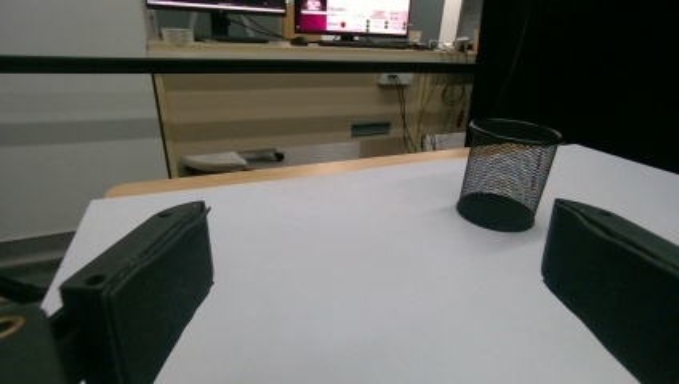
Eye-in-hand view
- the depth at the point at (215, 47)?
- 1.26 meters
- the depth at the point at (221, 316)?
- 0.23 meters
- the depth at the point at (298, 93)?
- 1.47 meters
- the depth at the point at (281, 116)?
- 1.49 meters
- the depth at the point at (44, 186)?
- 1.20 meters
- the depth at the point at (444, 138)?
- 1.89 meters
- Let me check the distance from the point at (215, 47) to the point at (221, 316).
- 1.26 meters
